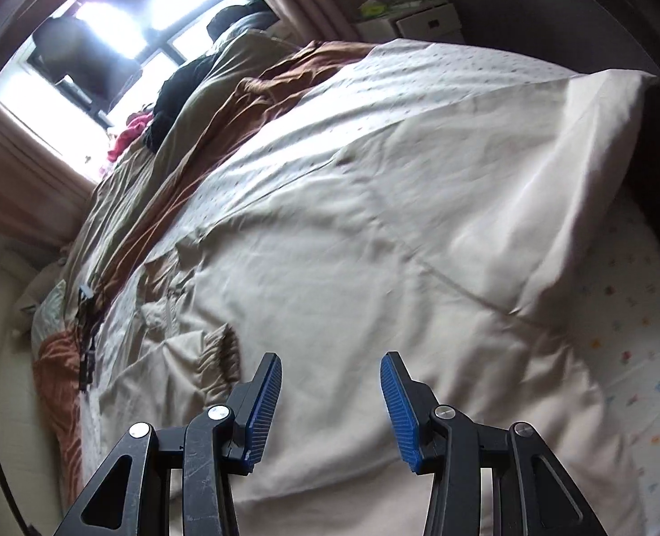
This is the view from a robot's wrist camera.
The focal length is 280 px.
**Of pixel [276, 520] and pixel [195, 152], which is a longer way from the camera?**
pixel [195, 152]

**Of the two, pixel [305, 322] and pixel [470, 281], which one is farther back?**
pixel [305, 322]

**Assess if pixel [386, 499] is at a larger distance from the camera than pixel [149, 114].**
no

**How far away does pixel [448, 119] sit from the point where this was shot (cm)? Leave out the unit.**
26.1

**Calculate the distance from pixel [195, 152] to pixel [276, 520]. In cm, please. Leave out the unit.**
73.0

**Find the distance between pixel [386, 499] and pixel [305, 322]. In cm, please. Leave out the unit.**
15.2

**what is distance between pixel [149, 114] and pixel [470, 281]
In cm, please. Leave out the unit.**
177.3

